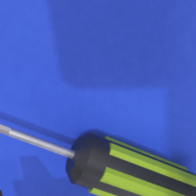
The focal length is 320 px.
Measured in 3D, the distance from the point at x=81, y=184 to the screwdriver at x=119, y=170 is 14 mm.
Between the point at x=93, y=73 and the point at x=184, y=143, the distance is 49 mm.
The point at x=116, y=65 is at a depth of 112 mm.
